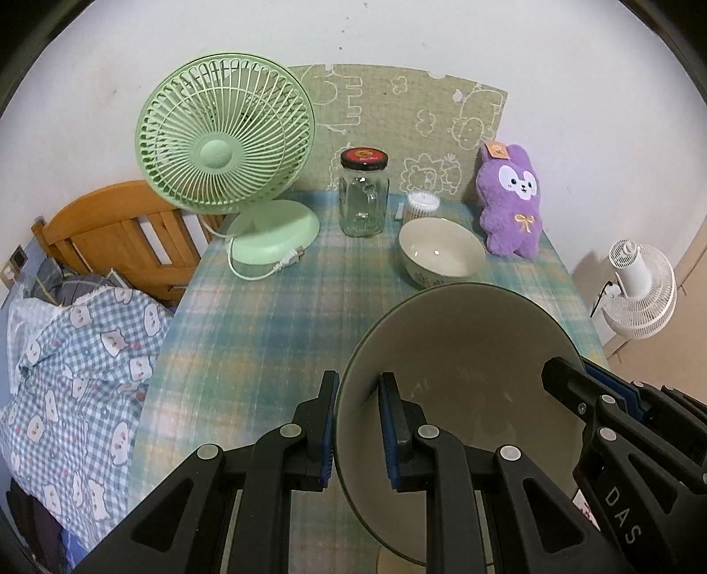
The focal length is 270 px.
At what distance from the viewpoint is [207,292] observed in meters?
0.376

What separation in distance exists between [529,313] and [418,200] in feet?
1.125

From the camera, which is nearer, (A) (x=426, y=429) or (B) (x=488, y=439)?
(A) (x=426, y=429)

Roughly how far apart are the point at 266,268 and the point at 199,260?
0.394 m

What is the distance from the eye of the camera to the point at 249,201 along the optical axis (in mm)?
308

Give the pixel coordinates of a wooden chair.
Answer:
(111, 234)

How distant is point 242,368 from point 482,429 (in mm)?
273

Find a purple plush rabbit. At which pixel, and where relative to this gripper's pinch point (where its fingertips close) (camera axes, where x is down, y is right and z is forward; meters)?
(511, 208), offset (-0.209, 0.269, 0.265)

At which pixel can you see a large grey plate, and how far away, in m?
(464, 380), 0.141 m

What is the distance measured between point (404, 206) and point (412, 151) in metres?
0.131

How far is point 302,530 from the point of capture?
0.199 meters

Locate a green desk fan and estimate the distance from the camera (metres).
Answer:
(226, 155), 0.224 metres

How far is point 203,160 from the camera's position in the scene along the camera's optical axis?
0.218 m

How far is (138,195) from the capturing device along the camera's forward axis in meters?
0.450

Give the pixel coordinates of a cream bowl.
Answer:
[442,254]

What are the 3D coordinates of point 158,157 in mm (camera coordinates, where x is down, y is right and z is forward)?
(-167, -220, 207)

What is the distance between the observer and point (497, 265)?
1.406ft

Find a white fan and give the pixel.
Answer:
(641, 292)

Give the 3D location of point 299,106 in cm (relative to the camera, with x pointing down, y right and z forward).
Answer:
(-21.1, -6.0, 22.2)

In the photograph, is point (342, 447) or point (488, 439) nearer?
point (342, 447)

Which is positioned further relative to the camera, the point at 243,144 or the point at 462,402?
the point at 243,144

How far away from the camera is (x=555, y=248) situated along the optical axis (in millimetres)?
603

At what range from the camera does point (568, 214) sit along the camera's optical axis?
1.674 ft
